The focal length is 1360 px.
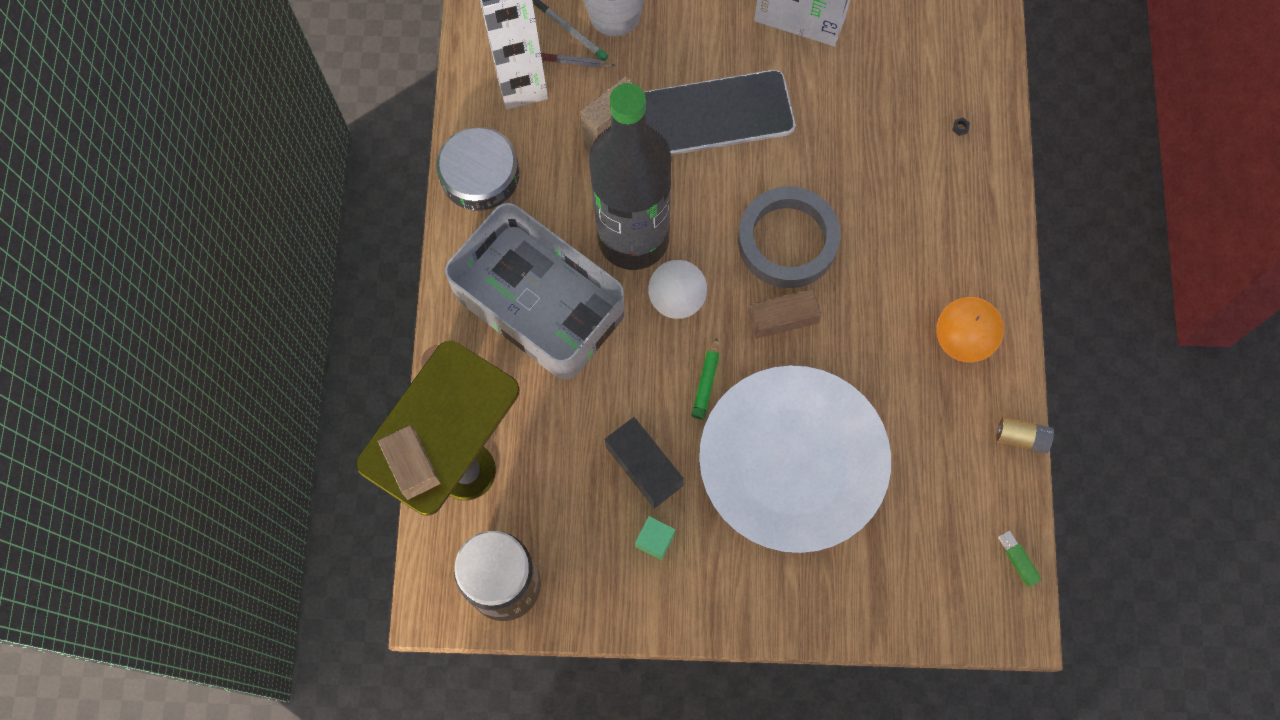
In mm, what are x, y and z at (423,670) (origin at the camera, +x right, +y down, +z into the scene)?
(-352, 505, 2204)

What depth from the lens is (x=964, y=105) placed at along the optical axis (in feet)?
4.814

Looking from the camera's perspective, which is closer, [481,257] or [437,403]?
[437,403]

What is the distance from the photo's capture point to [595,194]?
1282 millimetres

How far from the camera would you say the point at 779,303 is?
1.373 metres

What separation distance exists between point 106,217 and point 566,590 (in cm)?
62.9

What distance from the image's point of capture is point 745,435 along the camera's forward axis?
4.452ft

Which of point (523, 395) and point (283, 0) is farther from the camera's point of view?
point (283, 0)

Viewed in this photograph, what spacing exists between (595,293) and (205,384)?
63.0cm

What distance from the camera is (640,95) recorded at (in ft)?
3.741

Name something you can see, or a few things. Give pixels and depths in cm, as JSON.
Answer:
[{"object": "plate", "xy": [795, 459], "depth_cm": 134.9}, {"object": "battery", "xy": [1025, 435], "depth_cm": 133.2}]

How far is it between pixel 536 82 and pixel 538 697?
1.129m

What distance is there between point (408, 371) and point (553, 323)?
1.011 meters

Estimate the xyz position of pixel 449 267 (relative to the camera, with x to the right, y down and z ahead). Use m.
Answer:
(-0.191, -0.093, 1.362)

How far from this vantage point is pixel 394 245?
7.959 ft

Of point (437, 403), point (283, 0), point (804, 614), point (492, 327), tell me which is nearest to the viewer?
point (437, 403)

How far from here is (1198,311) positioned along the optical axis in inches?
89.02

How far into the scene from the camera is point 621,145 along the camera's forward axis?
119.1 centimetres
